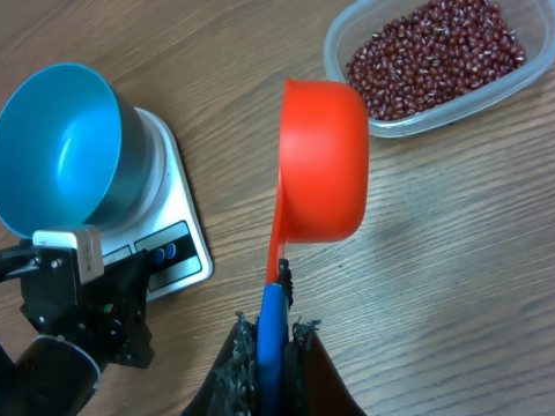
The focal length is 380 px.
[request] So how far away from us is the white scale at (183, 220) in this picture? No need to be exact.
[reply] 0.38m
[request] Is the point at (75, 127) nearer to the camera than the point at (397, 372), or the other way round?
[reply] The point at (397, 372)
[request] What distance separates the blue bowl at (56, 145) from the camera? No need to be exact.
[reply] 0.42m
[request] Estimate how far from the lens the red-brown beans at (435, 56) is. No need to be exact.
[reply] 0.30m
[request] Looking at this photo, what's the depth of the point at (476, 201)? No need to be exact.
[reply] 0.31m
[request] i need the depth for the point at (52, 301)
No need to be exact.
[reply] 0.28m
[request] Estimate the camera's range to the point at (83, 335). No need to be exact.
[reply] 0.29m
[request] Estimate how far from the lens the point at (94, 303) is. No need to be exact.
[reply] 0.30m
